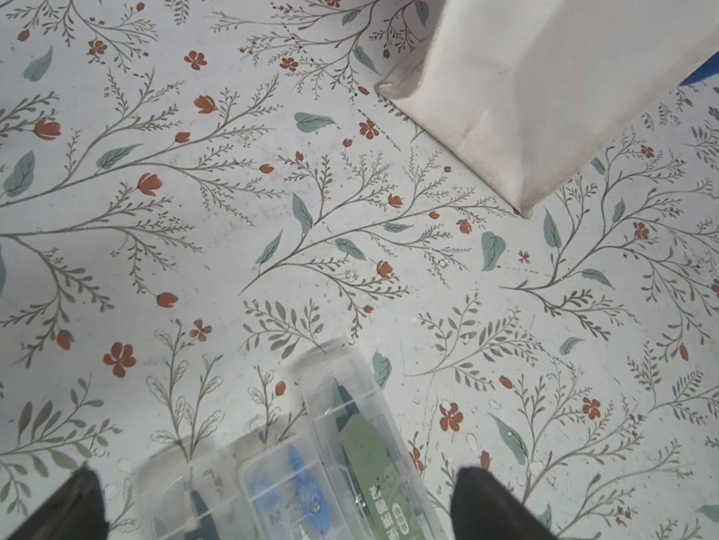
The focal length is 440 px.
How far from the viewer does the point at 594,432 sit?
1.031ft

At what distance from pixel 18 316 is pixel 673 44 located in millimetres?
345

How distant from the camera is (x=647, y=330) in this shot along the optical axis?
35.8 cm

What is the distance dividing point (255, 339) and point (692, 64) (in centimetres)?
25.0

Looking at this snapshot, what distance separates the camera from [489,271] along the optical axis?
32.8 cm

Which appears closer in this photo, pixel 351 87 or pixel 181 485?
pixel 181 485

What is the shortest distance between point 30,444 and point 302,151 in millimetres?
226

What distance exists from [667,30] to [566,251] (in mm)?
164

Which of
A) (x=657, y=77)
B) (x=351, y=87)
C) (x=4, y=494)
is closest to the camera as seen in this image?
(x=4, y=494)

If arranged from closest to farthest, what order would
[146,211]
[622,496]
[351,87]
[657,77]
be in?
[657,77], [146,211], [622,496], [351,87]

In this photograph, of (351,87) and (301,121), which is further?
(351,87)

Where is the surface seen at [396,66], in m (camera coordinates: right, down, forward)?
(0.028, -0.160, 0.370)

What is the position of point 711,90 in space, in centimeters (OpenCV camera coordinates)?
(35.1, -17.3, 50.1)

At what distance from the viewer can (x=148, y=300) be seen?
0.241 metres

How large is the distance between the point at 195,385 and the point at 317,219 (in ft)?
0.407

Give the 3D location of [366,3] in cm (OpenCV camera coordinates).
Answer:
(0.4, -22.4, 38.9)

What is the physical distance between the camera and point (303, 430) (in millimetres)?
242

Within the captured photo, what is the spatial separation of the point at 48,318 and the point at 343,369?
0.164m

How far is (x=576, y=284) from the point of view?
35.0cm

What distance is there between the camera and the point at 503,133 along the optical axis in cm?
31.7

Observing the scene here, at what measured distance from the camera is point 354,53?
0.360 m

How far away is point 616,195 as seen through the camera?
39.8cm

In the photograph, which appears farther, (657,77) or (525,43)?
(525,43)
